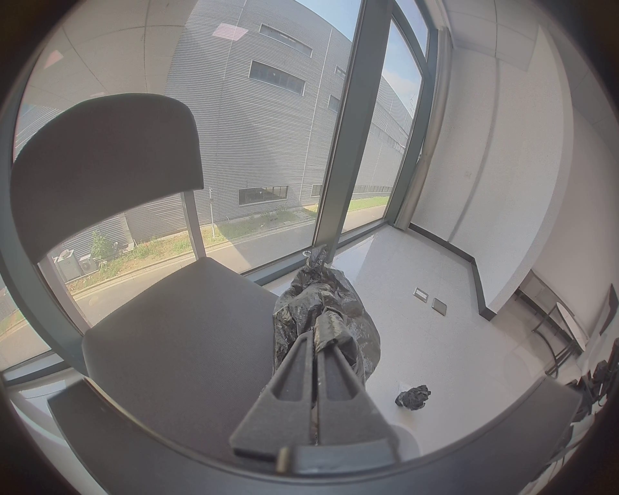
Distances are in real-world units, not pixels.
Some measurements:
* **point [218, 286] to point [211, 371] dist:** 17.4 centimeters
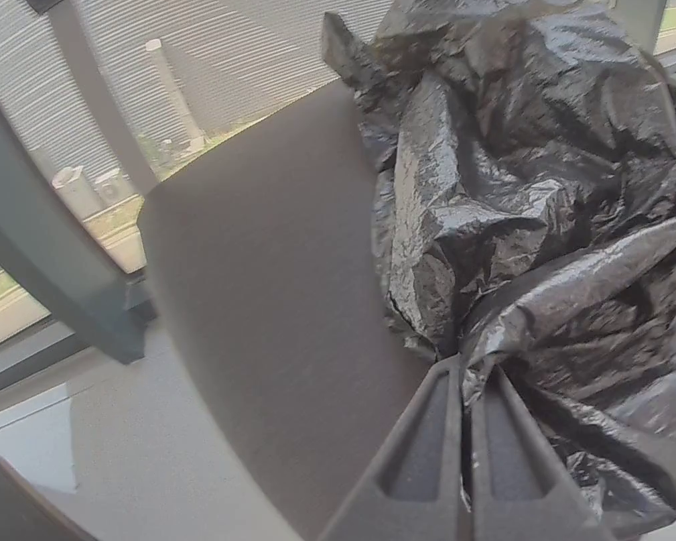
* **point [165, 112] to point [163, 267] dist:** 46.7 centimeters
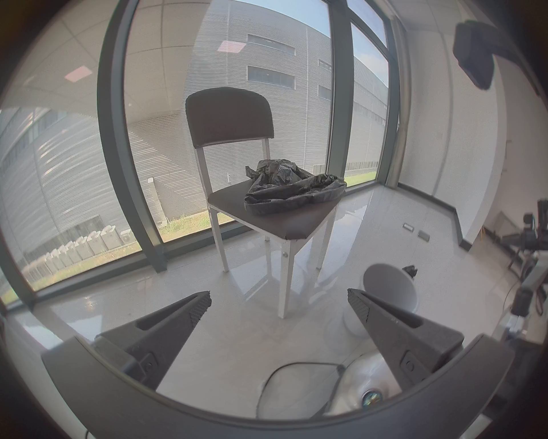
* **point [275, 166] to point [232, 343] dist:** 63.9 centimeters
